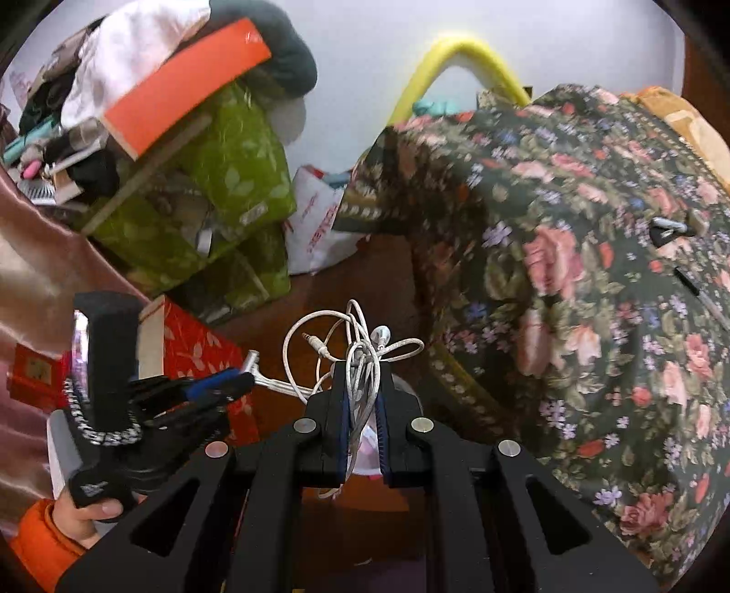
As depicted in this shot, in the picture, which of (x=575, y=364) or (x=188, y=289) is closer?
(x=575, y=364)

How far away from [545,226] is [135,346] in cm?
28.2

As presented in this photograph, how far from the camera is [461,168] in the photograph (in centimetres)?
24.3

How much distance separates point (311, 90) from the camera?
69.1cm

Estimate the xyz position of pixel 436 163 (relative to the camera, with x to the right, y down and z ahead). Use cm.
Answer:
(8.7, -15.1, 27.1)

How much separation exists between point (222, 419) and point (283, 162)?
554mm

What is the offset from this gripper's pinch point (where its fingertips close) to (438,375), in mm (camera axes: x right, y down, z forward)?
(92, 47, 173)

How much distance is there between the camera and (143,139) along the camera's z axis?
23.9 cm

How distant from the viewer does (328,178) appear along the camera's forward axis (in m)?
0.890

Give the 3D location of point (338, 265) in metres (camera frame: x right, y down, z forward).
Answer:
(-0.054, -0.112, 0.874)

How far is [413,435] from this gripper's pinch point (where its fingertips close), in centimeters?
5.8

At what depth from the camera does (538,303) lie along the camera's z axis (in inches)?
7.47

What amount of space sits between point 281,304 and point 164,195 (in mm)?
511

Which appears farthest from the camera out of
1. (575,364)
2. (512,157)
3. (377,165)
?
(377,165)

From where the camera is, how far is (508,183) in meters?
0.213

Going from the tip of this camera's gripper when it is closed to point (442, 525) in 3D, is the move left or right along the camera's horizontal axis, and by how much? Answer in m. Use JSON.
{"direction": "right", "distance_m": 0.016}

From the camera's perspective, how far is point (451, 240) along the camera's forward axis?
0.939ft

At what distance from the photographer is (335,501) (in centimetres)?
53.4

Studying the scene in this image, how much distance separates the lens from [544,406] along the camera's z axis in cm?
17.9

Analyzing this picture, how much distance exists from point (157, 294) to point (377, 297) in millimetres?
588

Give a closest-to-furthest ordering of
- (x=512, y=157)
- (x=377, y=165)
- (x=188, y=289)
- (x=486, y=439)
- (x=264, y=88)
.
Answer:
(x=512, y=157) → (x=486, y=439) → (x=377, y=165) → (x=264, y=88) → (x=188, y=289)

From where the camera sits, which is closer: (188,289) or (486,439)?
(486,439)

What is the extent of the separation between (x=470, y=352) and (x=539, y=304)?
0.093 metres

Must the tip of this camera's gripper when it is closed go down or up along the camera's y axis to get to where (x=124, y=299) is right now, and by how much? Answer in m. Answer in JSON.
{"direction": "up", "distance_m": 0.038}

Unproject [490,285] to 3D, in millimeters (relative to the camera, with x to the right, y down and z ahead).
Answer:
(116, -14, 225)

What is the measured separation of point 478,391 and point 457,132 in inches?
12.59
